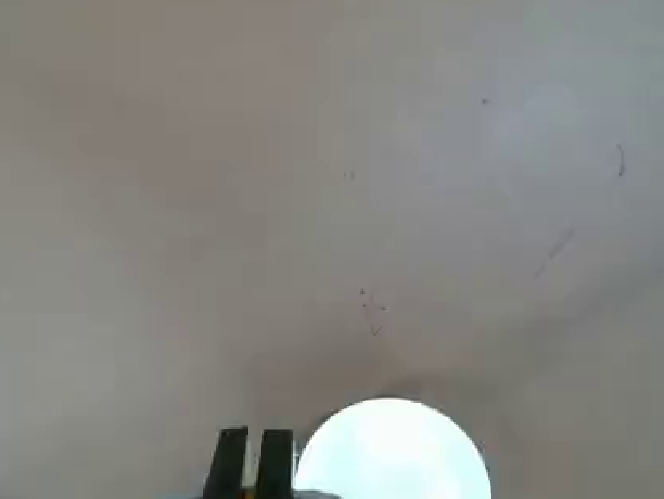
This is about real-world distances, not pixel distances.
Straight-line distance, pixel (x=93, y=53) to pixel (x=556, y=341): 39.0 centimetres.
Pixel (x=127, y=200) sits 44.7 centimetres from the camera.
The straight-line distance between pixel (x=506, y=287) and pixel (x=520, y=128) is 10.9 centimetres.
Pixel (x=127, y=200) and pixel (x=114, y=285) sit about 6.3 centimetres from each other.
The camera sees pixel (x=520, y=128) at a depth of 42.9 centimetres.
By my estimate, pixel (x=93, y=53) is 45.1 centimetres from the camera.
